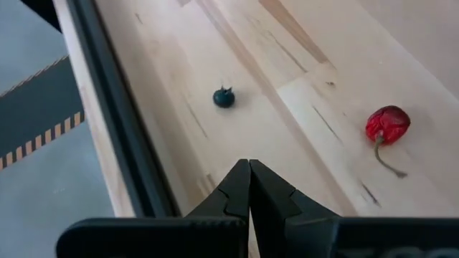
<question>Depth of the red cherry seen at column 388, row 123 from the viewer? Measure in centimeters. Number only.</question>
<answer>12.8</answer>
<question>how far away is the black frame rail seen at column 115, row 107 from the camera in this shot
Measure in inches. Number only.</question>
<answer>6.6</answer>
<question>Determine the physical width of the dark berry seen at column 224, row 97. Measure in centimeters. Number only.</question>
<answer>1.5</answer>
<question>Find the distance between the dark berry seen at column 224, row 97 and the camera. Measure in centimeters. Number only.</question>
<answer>16.0</answer>
